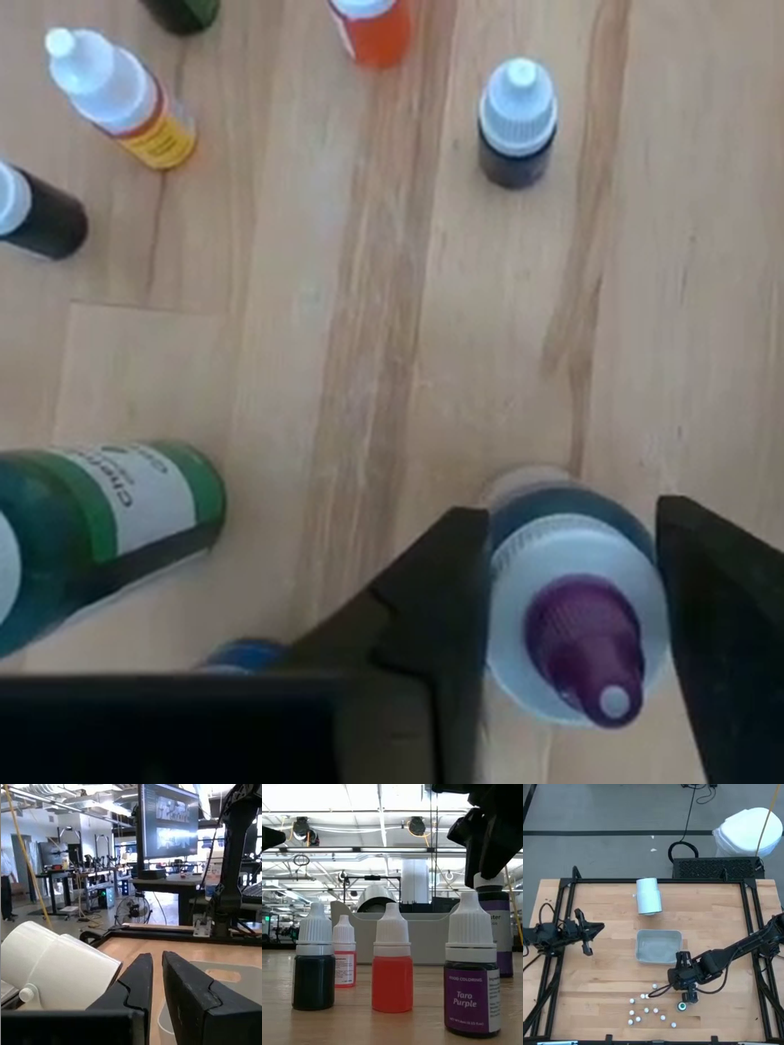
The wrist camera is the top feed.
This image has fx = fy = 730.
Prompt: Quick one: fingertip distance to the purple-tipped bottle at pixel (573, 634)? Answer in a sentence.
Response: It's 2.3 cm.

